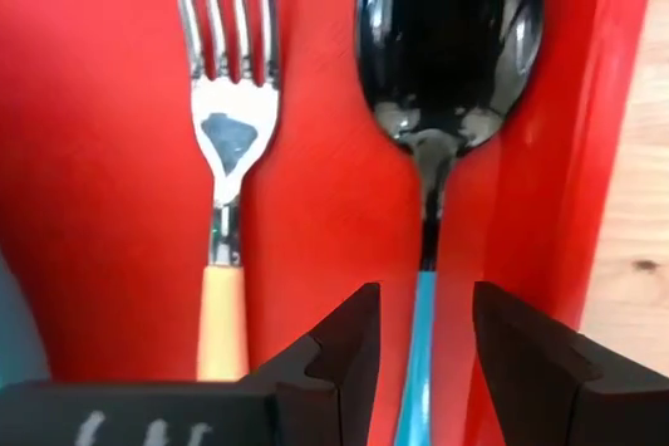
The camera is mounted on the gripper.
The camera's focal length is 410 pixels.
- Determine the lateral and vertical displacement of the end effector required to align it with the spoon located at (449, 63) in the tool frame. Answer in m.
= 0.004 right, 0.058 up
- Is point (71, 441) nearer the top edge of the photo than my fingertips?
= no
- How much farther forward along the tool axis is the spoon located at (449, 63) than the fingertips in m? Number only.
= 0.005
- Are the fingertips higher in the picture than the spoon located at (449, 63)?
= no
